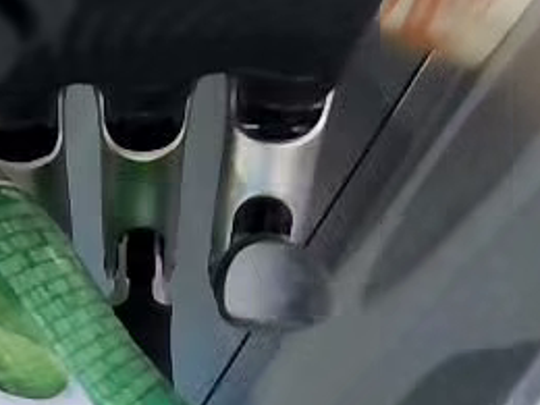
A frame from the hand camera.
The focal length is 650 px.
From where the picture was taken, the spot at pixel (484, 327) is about 19 cm away.
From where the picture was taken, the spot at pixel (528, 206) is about 22 cm away.
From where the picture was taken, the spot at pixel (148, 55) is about 8 cm away.
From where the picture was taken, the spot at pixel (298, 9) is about 8 cm away.
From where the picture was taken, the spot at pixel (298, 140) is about 12 cm away.
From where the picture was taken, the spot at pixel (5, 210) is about 10 cm away.
